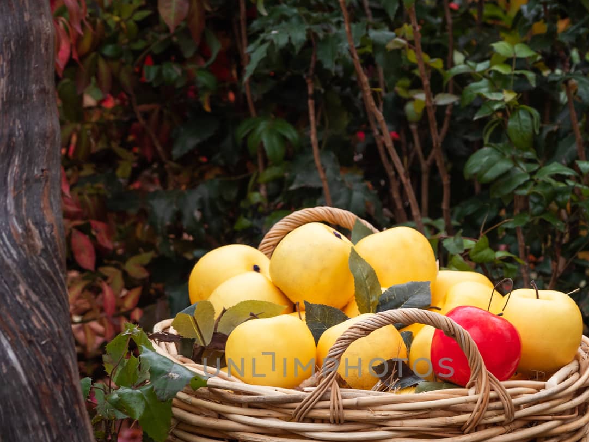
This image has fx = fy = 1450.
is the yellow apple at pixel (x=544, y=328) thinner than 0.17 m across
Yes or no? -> yes
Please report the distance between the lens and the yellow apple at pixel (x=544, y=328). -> approx. 1.34 m
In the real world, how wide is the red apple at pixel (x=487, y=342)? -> approx. 0.08 m
